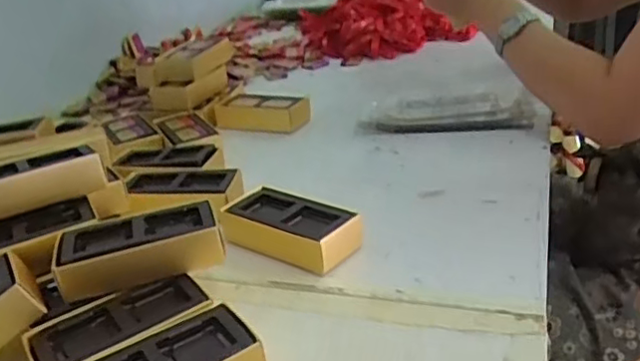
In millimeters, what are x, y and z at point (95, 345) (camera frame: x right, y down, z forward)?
(-146, 107, 405)

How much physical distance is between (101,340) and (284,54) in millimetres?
811

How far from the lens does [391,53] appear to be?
3.593 feet

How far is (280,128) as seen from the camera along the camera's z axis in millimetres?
809

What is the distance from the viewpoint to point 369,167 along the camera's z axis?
2.206 ft

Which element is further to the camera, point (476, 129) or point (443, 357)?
point (476, 129)

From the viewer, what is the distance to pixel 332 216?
1.719 feet

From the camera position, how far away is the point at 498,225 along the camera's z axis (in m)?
0.548

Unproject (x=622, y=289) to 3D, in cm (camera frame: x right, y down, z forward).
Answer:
(35.8, 12.9, 74.1)

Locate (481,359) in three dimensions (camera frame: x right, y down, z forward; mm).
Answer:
(102, 113, 393)

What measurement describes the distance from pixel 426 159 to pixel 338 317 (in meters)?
0.269

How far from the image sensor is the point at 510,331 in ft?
1.361

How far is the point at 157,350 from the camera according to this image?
0.389m

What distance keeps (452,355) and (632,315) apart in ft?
1.356

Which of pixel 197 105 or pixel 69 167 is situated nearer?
pixel 69 167

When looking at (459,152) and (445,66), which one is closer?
(459,152)

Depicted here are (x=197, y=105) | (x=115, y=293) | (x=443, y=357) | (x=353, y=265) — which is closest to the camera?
(x=443, y=357)

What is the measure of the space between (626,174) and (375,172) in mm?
352

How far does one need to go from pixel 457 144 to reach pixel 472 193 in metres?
0.131

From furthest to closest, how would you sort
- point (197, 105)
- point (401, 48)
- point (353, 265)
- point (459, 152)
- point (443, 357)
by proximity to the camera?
point (401, 48) > point (197, 105) > point (459, 152) > point (353, 265) > point (443, 357)

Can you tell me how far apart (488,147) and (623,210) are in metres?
0.206

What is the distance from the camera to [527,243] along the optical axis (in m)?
0.516

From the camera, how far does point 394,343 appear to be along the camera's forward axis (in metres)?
0.416
